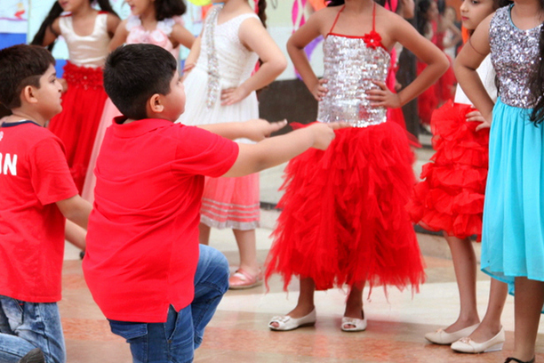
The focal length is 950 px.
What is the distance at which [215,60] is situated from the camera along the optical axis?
4.28 meters

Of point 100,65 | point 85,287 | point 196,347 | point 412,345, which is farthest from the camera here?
point 100,65

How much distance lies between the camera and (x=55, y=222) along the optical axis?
2994mm

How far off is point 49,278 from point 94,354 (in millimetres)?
477

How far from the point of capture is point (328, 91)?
3.78 meters

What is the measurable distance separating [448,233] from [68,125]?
2534mm

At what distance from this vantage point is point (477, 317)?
11.9 ft

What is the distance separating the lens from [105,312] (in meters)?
2.53

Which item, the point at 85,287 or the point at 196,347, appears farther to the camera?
the point at 85,287

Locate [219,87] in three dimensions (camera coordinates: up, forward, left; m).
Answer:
(0.43, 4.29, 0.24)

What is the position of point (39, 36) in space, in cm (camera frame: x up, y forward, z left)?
(83, 534, 133)

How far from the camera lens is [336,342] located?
141 inches

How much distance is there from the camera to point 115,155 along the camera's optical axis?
2527mm

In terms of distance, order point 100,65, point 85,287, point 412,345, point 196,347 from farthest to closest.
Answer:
point 100,65, point 85,287, point 412,345, point 196,347

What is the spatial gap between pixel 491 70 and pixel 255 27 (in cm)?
113

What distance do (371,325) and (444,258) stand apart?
140 cm

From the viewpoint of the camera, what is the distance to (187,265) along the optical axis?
2525 millimetres

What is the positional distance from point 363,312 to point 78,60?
240cm

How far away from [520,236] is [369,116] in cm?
90

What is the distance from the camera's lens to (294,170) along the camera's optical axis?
3.71m

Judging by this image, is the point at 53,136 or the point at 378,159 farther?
the point at 378,159

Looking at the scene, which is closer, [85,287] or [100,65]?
[85,287]

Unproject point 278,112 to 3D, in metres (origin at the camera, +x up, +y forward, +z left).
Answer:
(0.49, 6.71, -0.05)
